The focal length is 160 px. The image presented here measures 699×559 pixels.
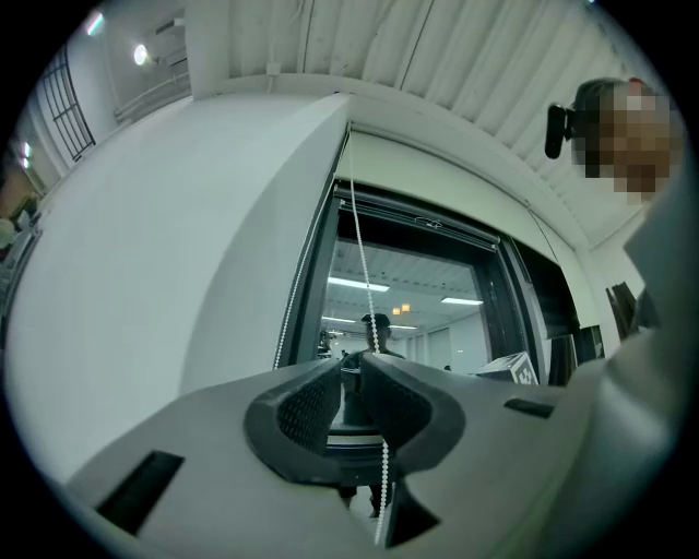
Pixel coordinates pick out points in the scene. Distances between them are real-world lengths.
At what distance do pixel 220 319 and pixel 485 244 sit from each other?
3.074ft

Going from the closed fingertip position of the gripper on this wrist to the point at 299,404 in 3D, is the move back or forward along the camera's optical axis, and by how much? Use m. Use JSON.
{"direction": "back", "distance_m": 0.051}

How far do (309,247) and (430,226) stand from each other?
0.477 m

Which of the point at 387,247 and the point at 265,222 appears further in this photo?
the point at 387,247

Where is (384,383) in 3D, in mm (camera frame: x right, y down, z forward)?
(18, 58, 79)

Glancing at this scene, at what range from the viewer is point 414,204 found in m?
0.590

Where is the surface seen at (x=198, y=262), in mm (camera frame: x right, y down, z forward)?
(-117, -10, 99)

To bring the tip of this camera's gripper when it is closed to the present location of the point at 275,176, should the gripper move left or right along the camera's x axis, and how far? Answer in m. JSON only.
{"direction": "left", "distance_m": 0.099}

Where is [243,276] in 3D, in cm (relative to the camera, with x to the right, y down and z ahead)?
(-10.8, 0.1, 14.8)

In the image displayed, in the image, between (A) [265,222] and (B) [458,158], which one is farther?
(B) [458,158]

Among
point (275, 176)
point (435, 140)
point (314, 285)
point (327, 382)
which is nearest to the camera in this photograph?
point (327, 382)

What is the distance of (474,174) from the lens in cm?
88.4

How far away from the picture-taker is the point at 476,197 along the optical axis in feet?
2.367

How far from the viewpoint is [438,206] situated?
61.0 cm

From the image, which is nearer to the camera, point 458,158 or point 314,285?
point 314,285

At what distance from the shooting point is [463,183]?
75.4cm

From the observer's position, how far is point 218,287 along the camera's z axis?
0.111m

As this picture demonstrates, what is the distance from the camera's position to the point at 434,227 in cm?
60.3

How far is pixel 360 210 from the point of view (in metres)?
0.559

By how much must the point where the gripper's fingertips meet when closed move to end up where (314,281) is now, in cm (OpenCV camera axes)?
(-10.1, -4.0, 29.5)

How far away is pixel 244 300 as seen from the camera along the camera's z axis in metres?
0.154

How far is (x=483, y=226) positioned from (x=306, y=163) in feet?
2.664

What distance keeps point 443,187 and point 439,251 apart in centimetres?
31.5

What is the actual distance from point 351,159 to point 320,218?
0.340 metres

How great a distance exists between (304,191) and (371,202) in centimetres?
32.1

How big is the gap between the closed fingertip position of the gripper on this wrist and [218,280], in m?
0.123

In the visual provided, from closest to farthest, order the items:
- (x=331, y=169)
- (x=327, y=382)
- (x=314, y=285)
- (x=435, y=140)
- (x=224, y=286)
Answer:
(x=327, y=382), (x=224, y=286), (x=314, y=285), (x=331, y=169), (x=435, y=140)
